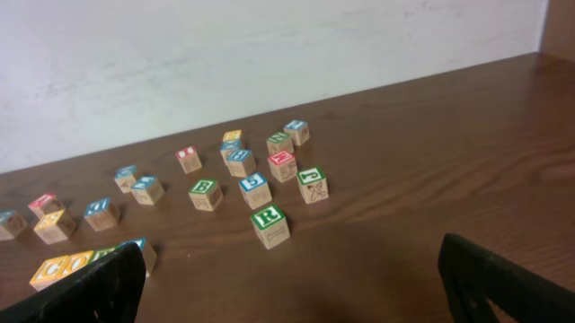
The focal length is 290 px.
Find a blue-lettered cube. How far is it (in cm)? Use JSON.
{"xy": [254, 187], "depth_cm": 36.0}
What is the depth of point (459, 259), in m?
0.08
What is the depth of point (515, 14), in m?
0.57
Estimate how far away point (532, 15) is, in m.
0.57
